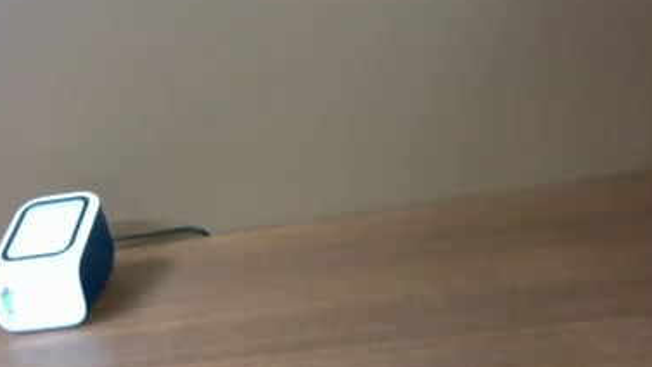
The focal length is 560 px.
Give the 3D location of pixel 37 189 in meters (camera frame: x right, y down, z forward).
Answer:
(-0.321, 0.007, 0.612)

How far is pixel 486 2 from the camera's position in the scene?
1.856ft

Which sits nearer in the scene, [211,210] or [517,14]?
[517,14]

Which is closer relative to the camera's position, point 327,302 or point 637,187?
point 327,302

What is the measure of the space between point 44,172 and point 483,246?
1.535 ft

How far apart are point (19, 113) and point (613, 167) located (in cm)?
64.2

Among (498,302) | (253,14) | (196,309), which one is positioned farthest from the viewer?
(253,14)

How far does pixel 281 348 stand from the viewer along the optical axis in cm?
41.8

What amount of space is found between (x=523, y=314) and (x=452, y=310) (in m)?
0.052

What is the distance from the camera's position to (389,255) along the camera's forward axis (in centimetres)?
53.2

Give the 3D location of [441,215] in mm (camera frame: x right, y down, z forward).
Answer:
(122, 35, 597)

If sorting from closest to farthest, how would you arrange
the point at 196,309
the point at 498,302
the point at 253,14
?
the point at 498,302, the point at 196,309, the point at 253,14

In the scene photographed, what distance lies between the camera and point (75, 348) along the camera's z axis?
0.457m

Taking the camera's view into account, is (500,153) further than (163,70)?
Yes

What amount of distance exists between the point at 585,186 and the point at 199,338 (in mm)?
433

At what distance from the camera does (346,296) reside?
474 millimetres

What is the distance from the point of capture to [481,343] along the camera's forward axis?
39.3 centimetres

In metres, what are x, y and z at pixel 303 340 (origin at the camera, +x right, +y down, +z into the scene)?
(-0.018, 0.121, 0.426)

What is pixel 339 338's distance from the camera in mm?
422

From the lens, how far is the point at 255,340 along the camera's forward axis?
0.435 metres

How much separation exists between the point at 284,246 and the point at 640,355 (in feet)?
1.096

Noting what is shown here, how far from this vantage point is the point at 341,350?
0.408 metres

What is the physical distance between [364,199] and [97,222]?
0.282 metres
